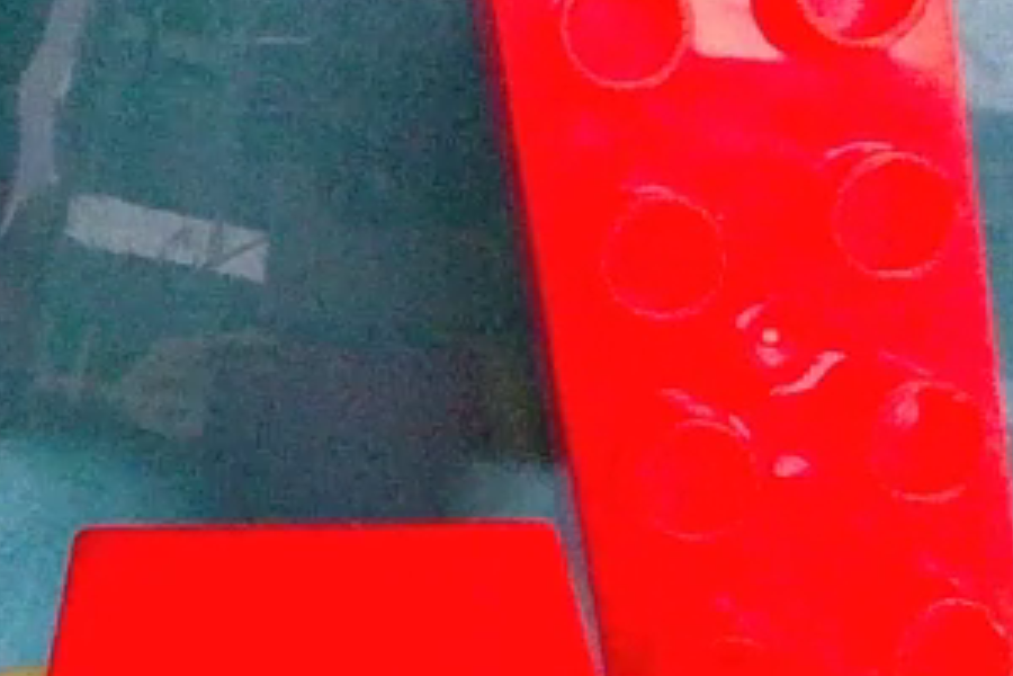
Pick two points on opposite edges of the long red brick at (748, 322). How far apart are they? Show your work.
Real span ≈ 3.2 cm
Opposite edges: (548, 354), (988, 284)
Span in pixels = √((988 − 548)² + (354 − 284)²) = 446 px
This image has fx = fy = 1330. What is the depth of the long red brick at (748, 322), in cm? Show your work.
Depth = focal length × real span ÷ span in pixels = 1330 × 3.2 ÷ 446 = 9.5 cm
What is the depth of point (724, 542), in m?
0.098
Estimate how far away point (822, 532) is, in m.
0.097
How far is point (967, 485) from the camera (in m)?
0.096
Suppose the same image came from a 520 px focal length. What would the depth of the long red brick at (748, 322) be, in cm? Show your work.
Depth = focal length × real span ÷ span in pixels = 520 × 3.2 ÷ 446 = 3.7 cm
